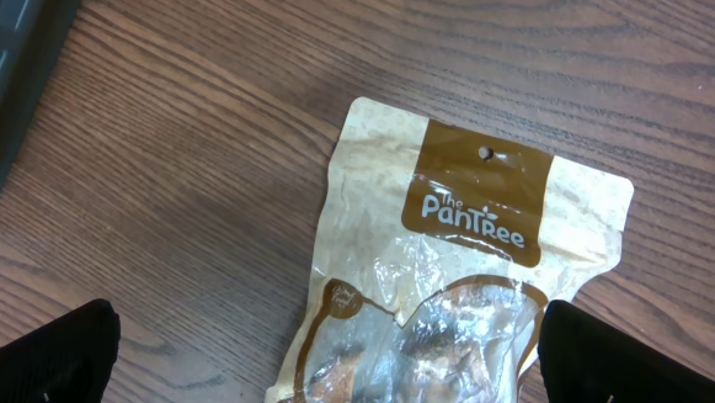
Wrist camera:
How far are the gripper fingertips from the tan snack bag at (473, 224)?
12.8 cm.

